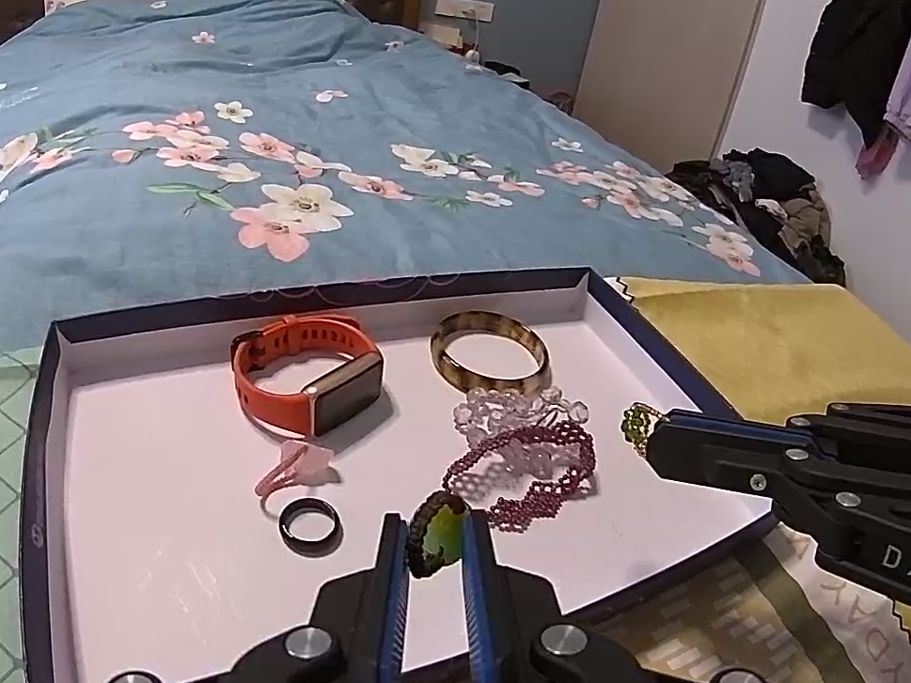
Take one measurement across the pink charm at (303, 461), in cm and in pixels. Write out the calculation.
Real span: about 2.8 cm
Edges: (264, 476), (332, 452)
Span in the image = sqrt((332 - 264)^2 + (476 - 452)^2) = 72 px
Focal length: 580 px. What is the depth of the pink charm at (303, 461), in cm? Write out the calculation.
Depth = focal length * real span / span in the image = 580 * 2.8 / 72 = 22.6 cm
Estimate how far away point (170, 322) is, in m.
0.24
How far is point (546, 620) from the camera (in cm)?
8.8
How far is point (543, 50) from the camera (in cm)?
226.2
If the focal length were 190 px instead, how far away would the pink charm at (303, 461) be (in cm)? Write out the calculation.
Depth = focal length * real span / span in the image = 190 * 2.8 / 72 = 7.4 cm
